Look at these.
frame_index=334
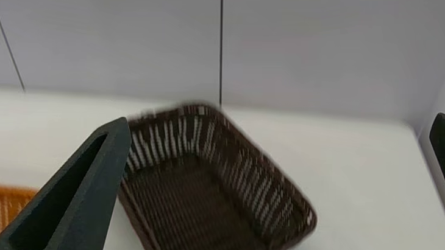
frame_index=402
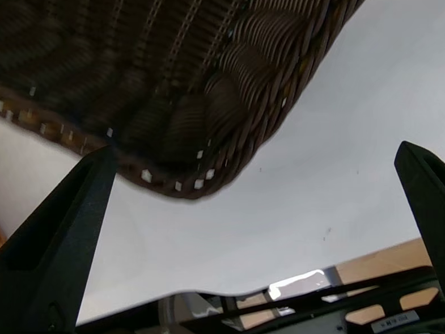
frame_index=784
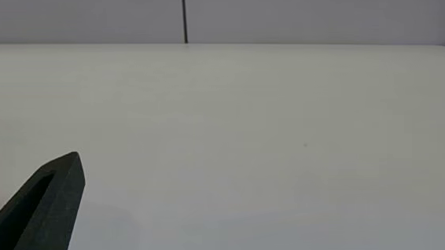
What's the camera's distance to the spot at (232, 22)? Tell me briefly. Looks like 676 mm.
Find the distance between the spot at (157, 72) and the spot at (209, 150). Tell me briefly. approx 178 mm
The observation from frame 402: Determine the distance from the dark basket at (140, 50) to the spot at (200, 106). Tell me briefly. Just about 55 mm.
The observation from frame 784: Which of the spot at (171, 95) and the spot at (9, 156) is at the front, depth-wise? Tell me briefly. The spot at (9, 156), I think.
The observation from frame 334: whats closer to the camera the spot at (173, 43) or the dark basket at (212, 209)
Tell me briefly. Looks like the dark basket at (212, 209).
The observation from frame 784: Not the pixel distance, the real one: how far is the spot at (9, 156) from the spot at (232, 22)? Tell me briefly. ~332 mm
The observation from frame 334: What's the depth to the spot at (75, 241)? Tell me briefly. Roughly 85 mm from the viewpoint.
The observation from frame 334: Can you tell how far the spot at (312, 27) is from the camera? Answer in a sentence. Its depth is about 617 mm.
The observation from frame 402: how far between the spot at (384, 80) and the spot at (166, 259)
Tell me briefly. Roughly 232 mm in a straight line.
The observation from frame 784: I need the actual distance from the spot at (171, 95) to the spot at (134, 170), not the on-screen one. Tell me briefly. approx 139 mm
